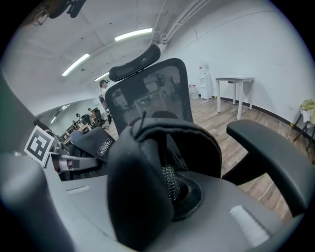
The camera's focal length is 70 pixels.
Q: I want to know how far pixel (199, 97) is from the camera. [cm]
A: I'd estimate 264.6 cm.
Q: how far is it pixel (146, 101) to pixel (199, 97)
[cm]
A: Best guess: 305.4 cm.
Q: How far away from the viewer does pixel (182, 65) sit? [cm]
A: About 30.6 cm.
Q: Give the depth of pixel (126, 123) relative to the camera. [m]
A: I'd say 0.411 m.
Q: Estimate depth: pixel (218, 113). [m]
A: It's 1.347 m away.
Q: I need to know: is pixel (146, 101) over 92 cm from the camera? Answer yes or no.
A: No
